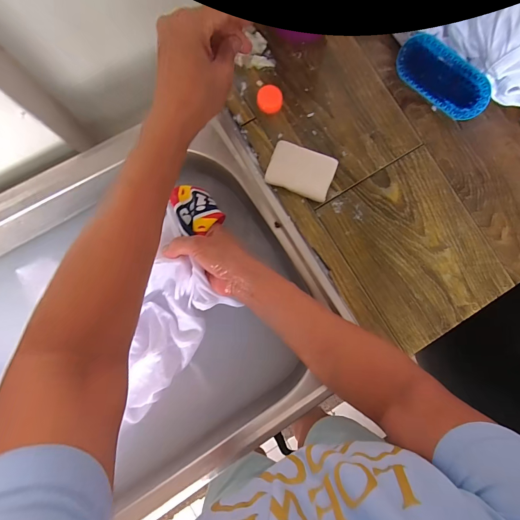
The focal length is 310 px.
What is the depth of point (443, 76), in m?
0.380
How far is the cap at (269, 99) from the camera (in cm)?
38.9
